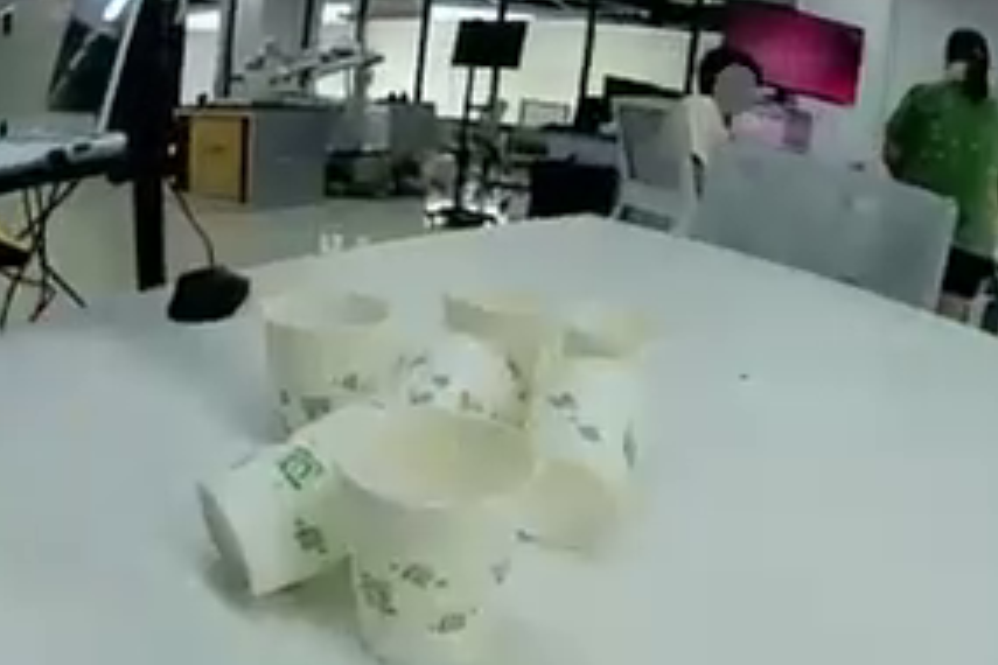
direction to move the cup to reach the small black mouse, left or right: left
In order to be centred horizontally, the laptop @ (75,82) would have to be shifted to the right.
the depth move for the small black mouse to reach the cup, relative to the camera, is closer
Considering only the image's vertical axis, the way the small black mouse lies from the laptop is down.
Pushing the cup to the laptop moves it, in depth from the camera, farther
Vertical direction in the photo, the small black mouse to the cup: down.
